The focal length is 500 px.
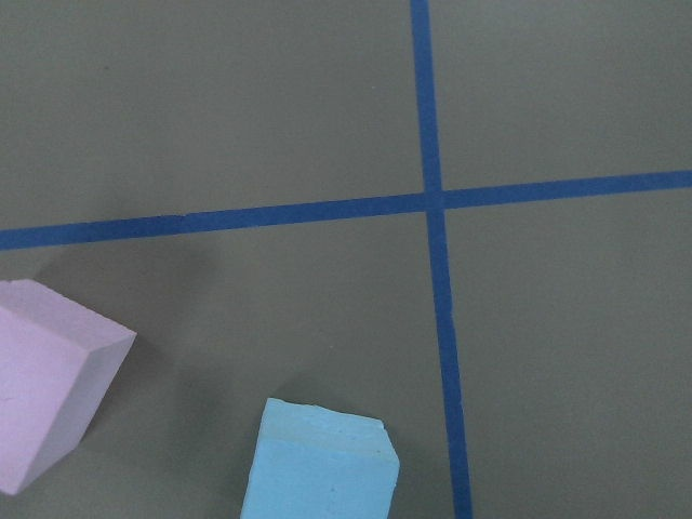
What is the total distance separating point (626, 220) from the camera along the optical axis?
0.912 ft

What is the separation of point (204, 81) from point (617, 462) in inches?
11.78

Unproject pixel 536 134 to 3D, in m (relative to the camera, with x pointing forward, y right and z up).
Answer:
(0.273, 0.104, 0.069)

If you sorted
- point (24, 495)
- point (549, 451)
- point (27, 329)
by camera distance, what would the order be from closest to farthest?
point (27, 329), point (24, 495), point (549, 451)

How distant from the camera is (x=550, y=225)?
0.896 ft

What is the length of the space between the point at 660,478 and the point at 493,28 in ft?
0.867

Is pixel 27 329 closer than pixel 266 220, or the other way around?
pixel 27 329

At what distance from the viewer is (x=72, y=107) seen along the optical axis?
24.7cm

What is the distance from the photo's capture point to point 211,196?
0.253m

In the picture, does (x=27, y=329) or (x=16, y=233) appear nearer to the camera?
(x=27, y=329)

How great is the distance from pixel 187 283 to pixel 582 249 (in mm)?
211

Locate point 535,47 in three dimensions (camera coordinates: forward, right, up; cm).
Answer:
(27.4, 10.4, 11.7)

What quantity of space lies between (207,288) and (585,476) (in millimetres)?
226

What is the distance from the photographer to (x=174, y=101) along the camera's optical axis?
0.827ft

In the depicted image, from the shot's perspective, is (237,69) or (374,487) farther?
(237,69)

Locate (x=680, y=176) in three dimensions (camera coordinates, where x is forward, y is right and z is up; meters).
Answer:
(0.281, 0.188, 0.048)

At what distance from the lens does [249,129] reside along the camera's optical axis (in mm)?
256

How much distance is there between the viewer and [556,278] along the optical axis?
27.3 cm

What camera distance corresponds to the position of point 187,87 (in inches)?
9.96

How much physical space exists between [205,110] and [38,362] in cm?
13.9

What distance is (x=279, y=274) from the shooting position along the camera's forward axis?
0.842 feet

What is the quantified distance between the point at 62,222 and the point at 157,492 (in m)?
0.141

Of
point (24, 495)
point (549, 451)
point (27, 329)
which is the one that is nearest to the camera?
point (27, 329)
